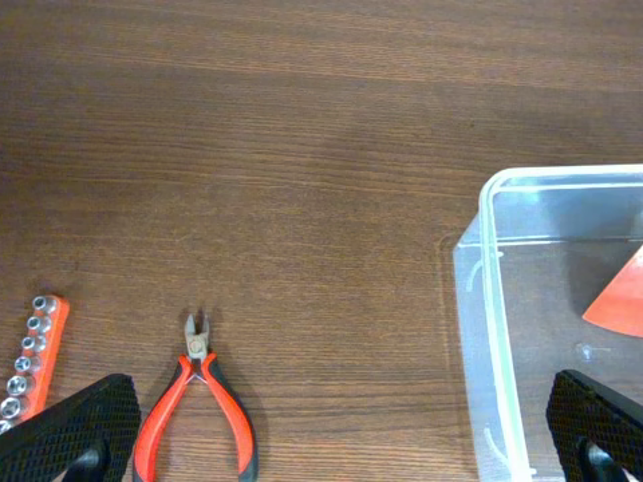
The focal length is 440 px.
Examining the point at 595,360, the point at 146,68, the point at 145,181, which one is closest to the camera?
the point at 595,360

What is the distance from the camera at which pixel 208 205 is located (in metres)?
0.331

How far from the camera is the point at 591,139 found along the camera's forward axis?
34.0 centimetres

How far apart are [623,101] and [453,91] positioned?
146 millimetres

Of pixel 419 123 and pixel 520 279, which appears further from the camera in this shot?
pixel 419 123

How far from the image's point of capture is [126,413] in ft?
0.307

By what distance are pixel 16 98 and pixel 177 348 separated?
250mm

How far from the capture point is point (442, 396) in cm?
28.3

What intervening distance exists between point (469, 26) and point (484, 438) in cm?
33.7

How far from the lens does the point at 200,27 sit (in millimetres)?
384

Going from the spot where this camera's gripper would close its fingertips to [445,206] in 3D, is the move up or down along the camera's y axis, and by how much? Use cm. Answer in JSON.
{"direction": "up", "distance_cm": 6.0}

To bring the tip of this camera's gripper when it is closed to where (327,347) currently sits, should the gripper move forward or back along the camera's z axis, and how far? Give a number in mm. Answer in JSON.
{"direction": "forward", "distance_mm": 200}

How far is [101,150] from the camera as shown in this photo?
1.141 ft

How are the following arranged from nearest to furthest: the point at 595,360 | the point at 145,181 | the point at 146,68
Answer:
the point at 595,360
the point at 145,181
the point at 146,68

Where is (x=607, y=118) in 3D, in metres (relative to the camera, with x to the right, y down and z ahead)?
(0.238, -0.102, 0.346)

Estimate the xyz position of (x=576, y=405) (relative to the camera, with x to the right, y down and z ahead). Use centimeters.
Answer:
(5.1, 3.3, 8.2)

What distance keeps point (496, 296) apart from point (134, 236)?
25.2 cm

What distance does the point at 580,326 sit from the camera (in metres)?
0.294

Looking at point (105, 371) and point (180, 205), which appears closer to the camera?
point (105, 371)

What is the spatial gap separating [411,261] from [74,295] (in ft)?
0.783

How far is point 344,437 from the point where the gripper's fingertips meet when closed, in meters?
0.205

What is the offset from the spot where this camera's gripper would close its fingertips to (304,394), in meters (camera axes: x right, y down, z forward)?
(-0.015, 0.067, 0.192)

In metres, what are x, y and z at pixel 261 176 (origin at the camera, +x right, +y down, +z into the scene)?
(-0.045, -0.050, 0.337)

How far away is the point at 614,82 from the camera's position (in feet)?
1.172

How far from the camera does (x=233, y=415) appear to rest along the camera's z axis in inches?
10.86

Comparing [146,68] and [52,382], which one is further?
[146,68]

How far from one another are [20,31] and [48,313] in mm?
258
